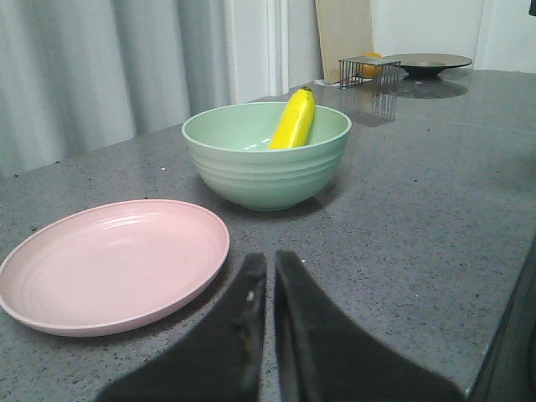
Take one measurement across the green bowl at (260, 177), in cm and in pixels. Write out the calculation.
Physical size ~ 16.2 cm
Edges: (191, 156), (341, 156)
Apparent size = 341 - 191 = 150 px
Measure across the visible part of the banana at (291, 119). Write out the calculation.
Physical size ~ 3.8 cm
Edges: (282, 115), (309, 127)
Apparent size = sqrt((309 - 282)**2 + (127 - 115)**2) = 30 px
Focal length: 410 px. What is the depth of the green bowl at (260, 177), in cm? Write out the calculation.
Distance from the camera = focal length * physical size / apparent size = 410 * 16.2 / 150 = 44.3 cm
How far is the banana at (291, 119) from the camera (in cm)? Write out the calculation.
Distance from the camera = focal length * physical size / apparent size = 410 * 3.8 / 30 = 51.9 cm
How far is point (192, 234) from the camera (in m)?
0.433
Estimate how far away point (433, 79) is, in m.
1.152
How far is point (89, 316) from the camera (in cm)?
32.9
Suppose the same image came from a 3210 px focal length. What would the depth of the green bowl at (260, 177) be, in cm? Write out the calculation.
Distance from the camera = focal length * physical size / apparent size = 3210 * 16.2 / 150 = 346.7 cm
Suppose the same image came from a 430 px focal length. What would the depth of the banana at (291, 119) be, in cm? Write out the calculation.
Distance from the camera = focal length * physical size / apparent size = 430 * 3.8 / 30 = 54.5 cm
